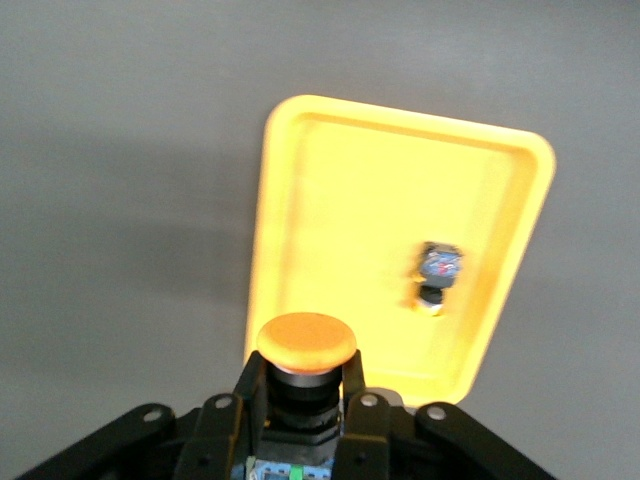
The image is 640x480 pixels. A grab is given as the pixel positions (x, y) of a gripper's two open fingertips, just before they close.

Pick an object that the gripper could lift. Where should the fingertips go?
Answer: [[394, 272], [468, 276]]

